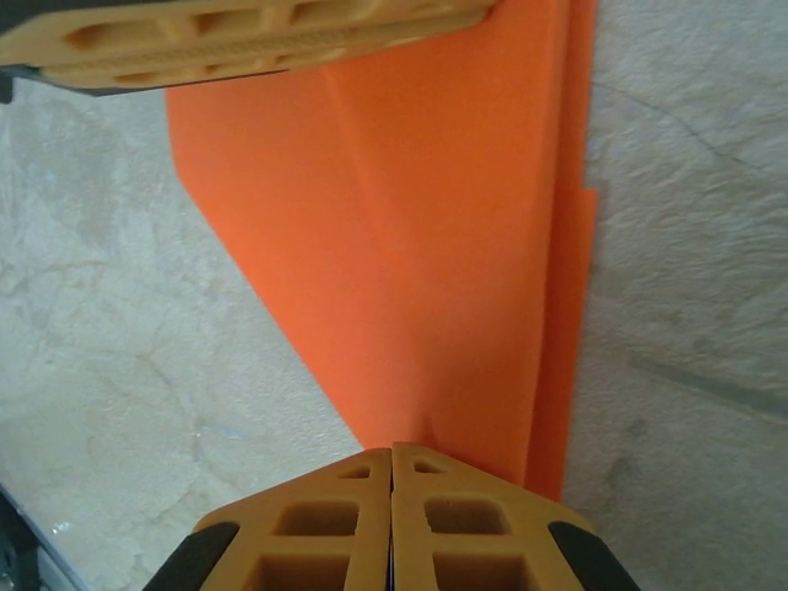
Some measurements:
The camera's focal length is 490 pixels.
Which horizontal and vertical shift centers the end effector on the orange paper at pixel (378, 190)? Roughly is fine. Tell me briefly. Slide 0.00 meters to the left and 0.05 meters up.
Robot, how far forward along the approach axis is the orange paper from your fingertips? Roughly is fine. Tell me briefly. That'd be 0.02 meters.
